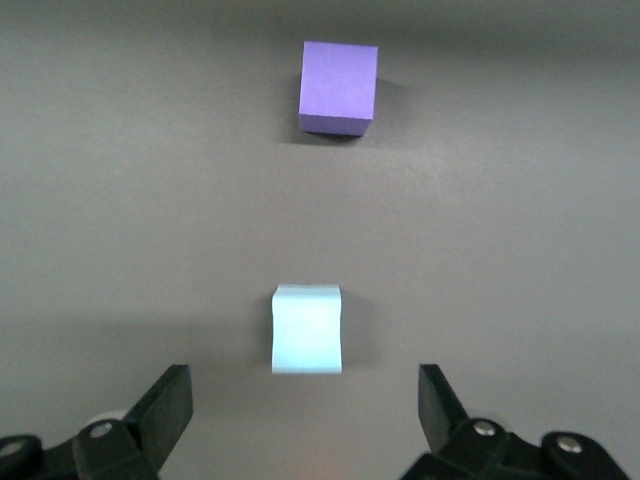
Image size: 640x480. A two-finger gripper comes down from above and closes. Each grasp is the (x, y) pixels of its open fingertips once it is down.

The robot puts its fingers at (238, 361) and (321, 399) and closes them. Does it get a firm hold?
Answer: No

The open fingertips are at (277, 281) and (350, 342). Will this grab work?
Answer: Yes

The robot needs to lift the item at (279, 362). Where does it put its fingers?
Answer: [[264, 325], [349, 325]]

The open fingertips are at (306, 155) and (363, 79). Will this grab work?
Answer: No

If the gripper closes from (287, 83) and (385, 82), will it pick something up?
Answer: Yes

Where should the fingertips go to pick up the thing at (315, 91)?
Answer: [[291, 90], [381, 98]]

